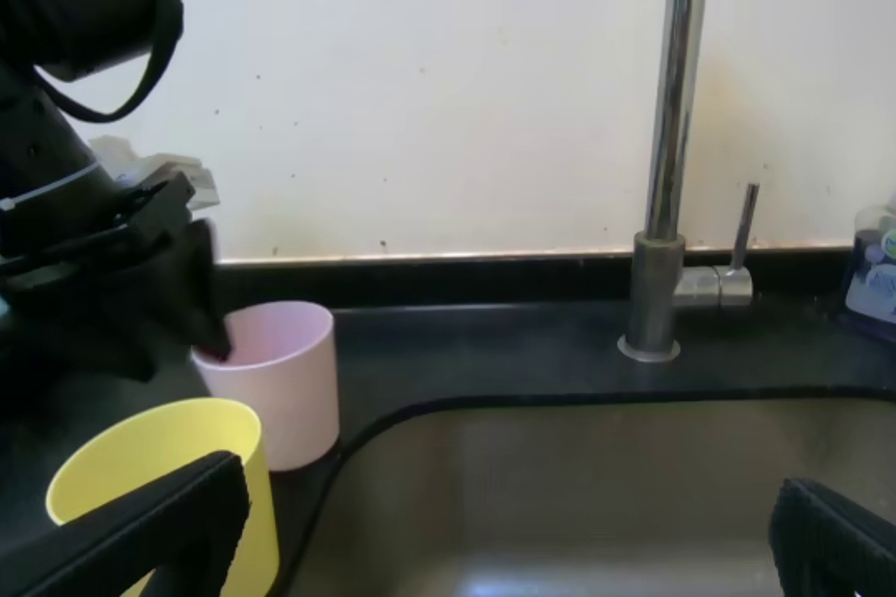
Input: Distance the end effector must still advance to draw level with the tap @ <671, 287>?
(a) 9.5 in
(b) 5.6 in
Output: (a)
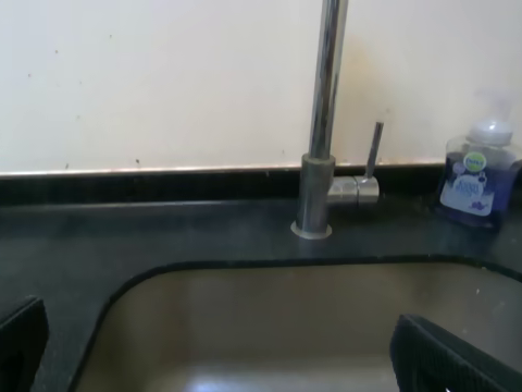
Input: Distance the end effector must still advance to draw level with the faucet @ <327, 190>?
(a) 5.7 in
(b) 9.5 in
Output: (b)
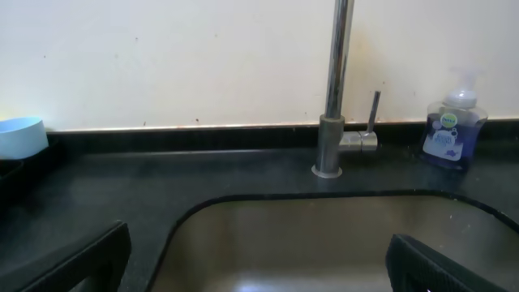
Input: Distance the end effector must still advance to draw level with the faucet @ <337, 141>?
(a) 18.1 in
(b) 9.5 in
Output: (b)
